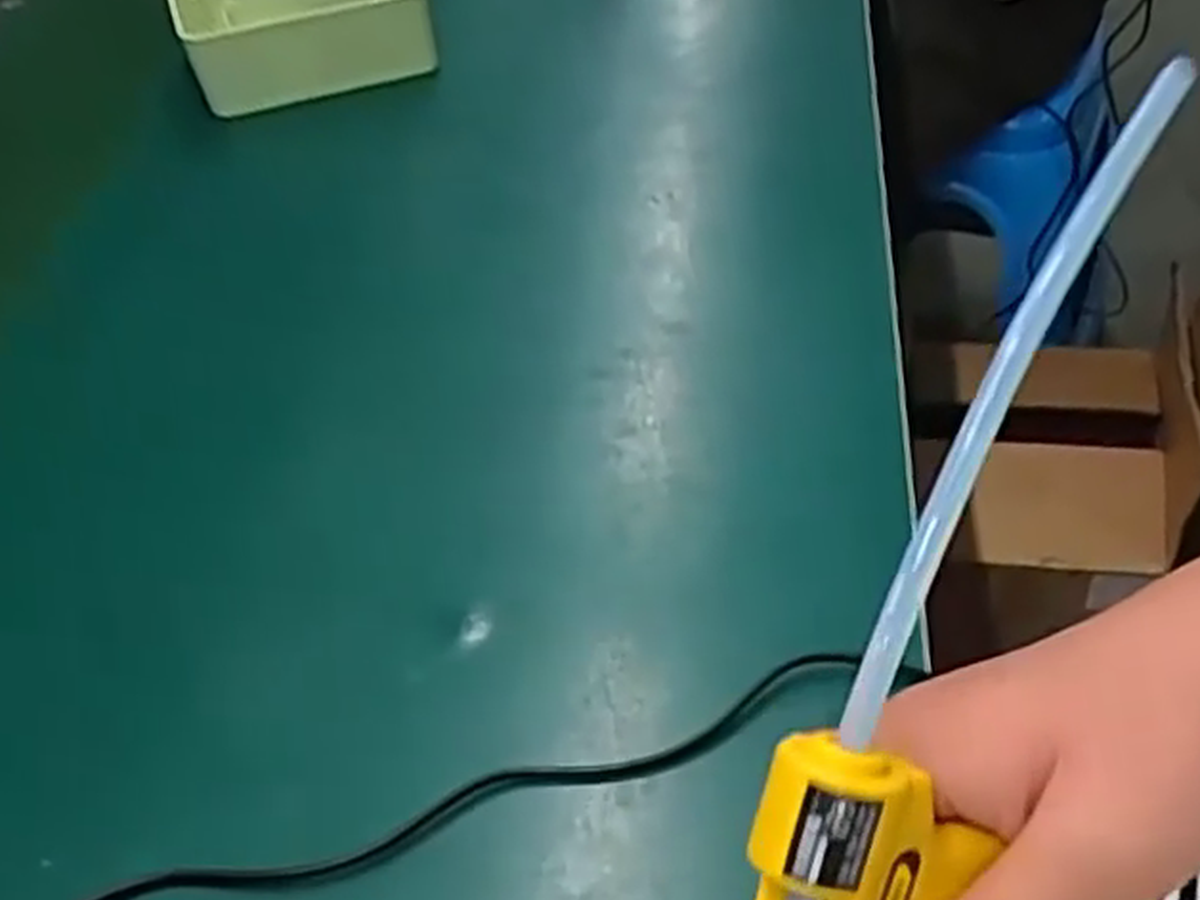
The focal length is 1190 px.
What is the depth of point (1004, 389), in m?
0.265
